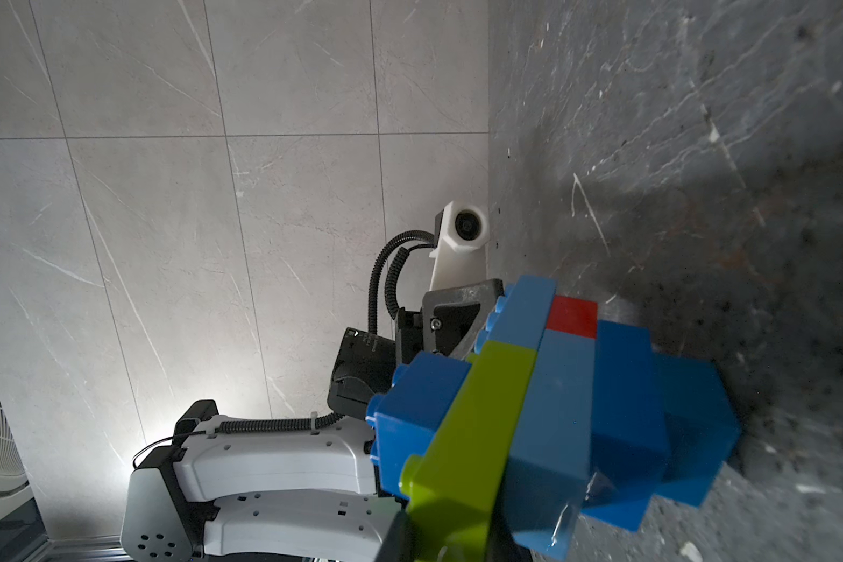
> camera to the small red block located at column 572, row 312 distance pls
About 14.1 centimetres.
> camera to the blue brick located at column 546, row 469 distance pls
About 8.2 centimetres.
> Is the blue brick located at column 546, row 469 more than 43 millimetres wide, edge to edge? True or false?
False.
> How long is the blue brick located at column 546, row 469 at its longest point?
About 6.3 centimetres.
